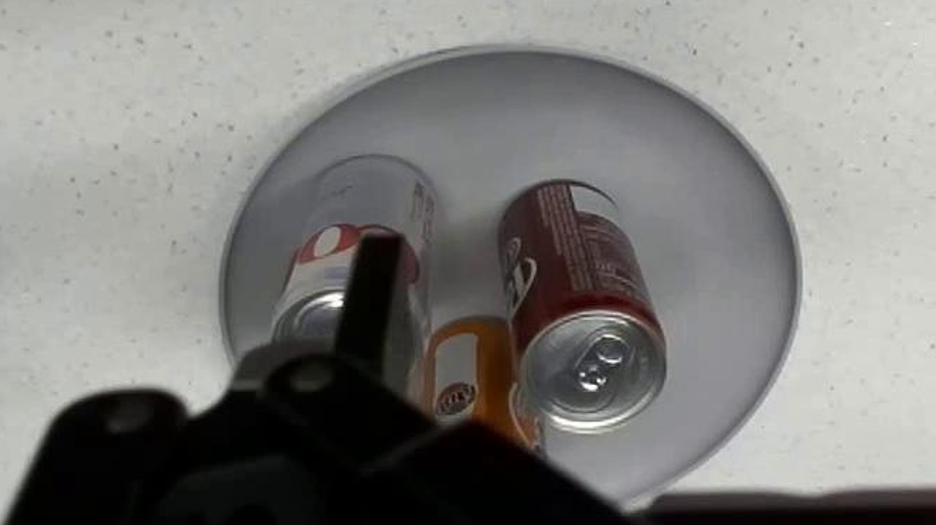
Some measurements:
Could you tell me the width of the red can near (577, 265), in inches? 2.0
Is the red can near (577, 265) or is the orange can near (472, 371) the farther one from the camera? orange can
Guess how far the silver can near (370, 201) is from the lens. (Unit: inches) 16.1
